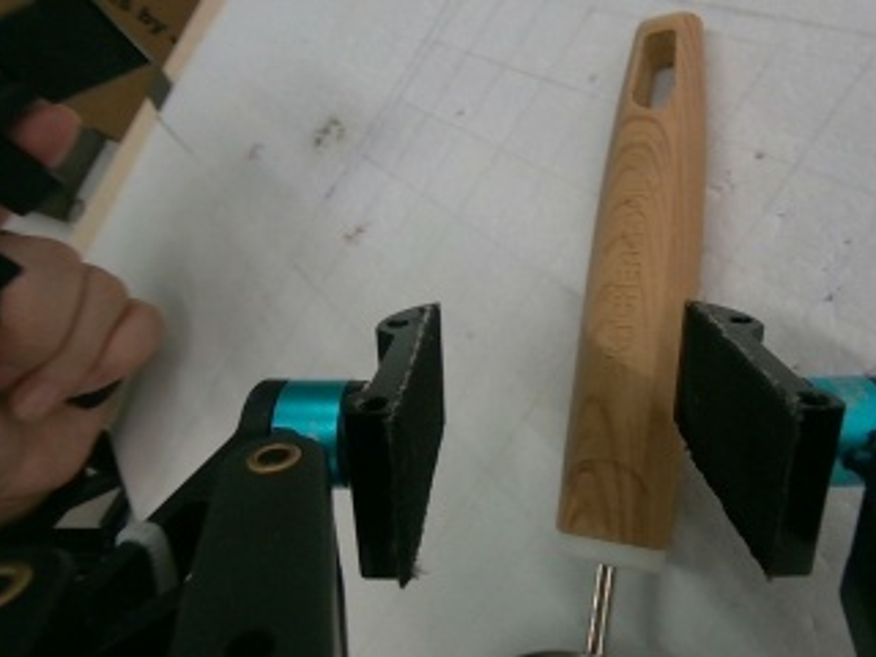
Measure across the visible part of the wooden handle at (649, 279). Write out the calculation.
Physical span ~ 2.2 cm
Endpoints: (591, 272), (696, 285)
Span in pixels = sqrt((696 - 591)**2 + (285 - 272)**2) = 106 px
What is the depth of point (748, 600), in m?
0.11
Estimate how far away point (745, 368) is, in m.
0.08
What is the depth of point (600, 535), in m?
0.11
